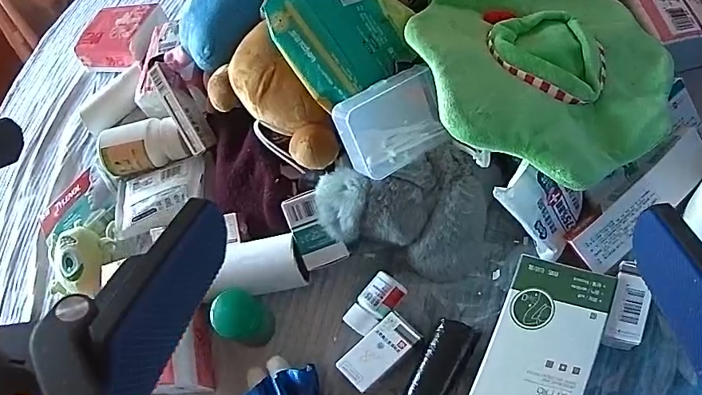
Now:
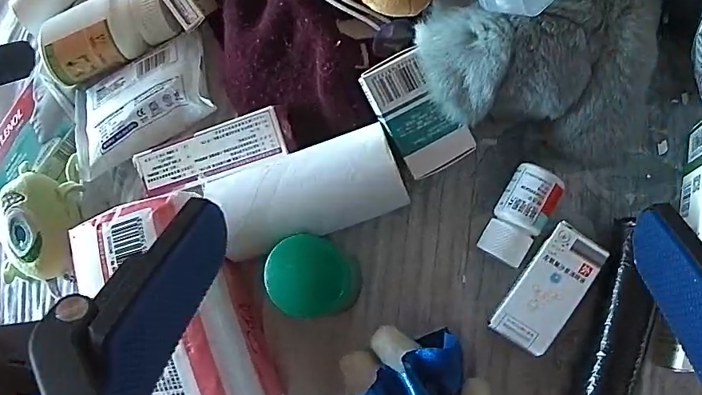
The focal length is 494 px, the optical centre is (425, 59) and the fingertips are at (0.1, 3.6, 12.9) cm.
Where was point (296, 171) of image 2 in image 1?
[240, 253]
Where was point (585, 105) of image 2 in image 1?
[424, 239]
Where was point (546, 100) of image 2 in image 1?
[392, 233]
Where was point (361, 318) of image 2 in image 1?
[269, 351]
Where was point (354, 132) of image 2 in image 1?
[278, 236]
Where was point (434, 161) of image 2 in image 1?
[320, 261]
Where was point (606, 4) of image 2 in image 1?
[441, 172]
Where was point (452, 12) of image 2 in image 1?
[341, 170]
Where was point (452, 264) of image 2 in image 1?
[330, 328]
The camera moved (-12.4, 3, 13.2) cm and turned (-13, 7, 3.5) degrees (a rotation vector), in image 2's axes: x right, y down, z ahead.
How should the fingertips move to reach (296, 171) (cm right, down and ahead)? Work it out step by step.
In image 1: (240, 253)
Lens distortion: too large to triangulate
Depth ≈ 23.1 cm
Right of the camera ≈ -6.3 cm
Down from the camera ≈ 5.4 cm
From the fingertips = (right, down, depth) − fingertips = (-6.3, 5.4, 23.1) − (0.1, 3.6, 12.9) = (-6.4, 1.8, 10.2) cm
Between the fingers? no
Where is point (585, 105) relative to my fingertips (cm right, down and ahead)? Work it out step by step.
In image 1: (424, 239)
Lens distortion: small
Without the rotation = (424, 239) rotated by (13, -7, -3.5) degrees = (372, 122)
Disparity in x = 372 − 585 = -213 px
Pixels from centre = 372 − 425 = -53 px
Depth = (focal length × move right − pixels from centre × move ahead) / disparity = (494 × (-12.4) − (-53) × 13.2) / (-213) = (-6125.6 − (-699.6)) / (-213) = -5426 / (-213) = 25.5 cm
Right of the camera ≈ 8.6 cm
Down from the camera ≈ 2.4 cm
From the fingertips = (right, down, depth) − fingertips = (8.6, 2.4, 25.5) − (0.1, 3.6, 12.9) = (8.5, -1.2, 12.6) cm
Between the fingers? no
